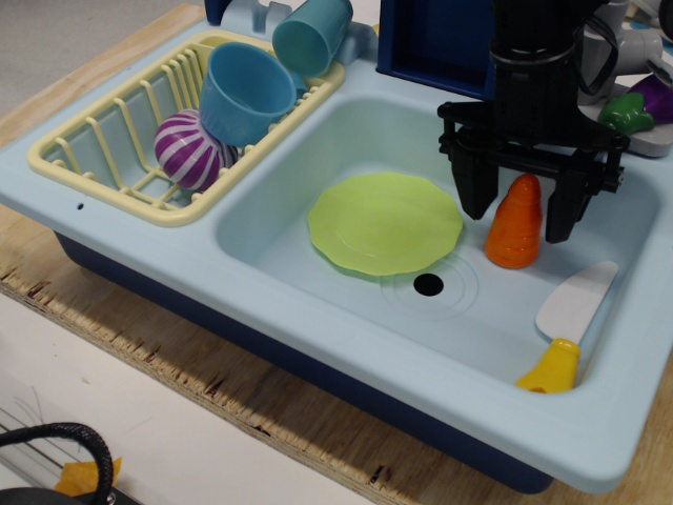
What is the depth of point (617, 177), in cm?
31.9
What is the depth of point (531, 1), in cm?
28.1
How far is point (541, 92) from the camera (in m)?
0.31
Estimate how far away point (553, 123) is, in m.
0.33
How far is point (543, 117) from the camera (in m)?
0.31
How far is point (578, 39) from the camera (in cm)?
31.7
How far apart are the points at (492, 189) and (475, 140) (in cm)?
4.5
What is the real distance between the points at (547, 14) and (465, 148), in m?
0.09
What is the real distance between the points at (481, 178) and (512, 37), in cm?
9.1
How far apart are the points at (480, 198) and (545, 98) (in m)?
0.08
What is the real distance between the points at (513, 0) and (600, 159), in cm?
9.9
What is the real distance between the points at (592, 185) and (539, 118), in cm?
4.7
